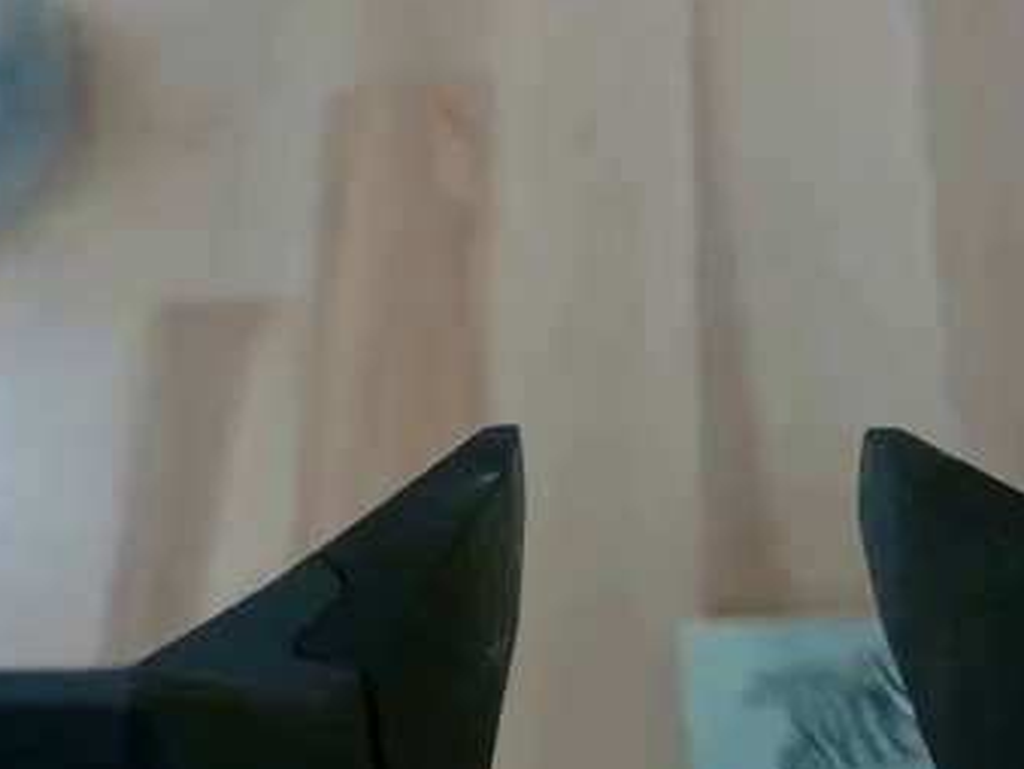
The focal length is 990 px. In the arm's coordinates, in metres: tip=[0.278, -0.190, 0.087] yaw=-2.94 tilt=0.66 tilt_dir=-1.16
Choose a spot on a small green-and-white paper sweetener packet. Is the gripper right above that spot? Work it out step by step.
Small green-and-white paper sweetener packet: at (810, 749)
Where the gripper would land: (730, 525)
Gap right in the picture: about 0.013 m
Gap up in the picture: about -0.038 m
Picture right, in the arm's axes = (cos(yaw), sin(yaw)) = (cos(-2.94), sin(-2.94)) = (-0.980, -0.200)
Picture up, in the arm's axes = (-sin(yaw), cos(yaw)) = (0.200, -0.980)
Move = gap right * picture right + gap up * picture up = 0.013 * (-0.980, -0.200) + (-0.038) * (0.200, -0.980) = (-0.020, 0.035) m
Target = tip + move = (0.278, -0.190) + (-0.020, 0.035) = (0.258, -0.155) m
Distance to move = sqrt((-0.020)^2 + 0.035^2) = 0.040 m
Lined up (within 0.02 m)? 0.040 >= 0.02, so no
